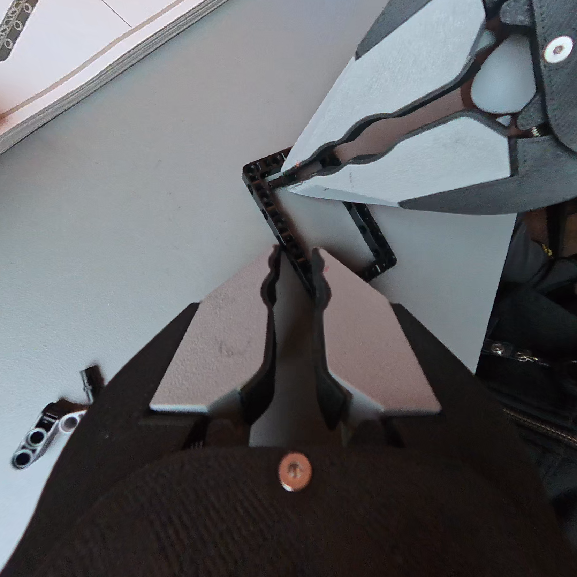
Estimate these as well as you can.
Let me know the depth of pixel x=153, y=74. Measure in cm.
15.2 centimetres
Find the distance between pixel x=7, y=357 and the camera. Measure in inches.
4.9 inches
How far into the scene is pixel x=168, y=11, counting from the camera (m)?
0.149 metres
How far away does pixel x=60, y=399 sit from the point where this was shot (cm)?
12.6 centimetres
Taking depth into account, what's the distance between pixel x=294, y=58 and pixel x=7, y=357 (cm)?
21.7 centimetres
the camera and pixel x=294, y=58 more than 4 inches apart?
Yes
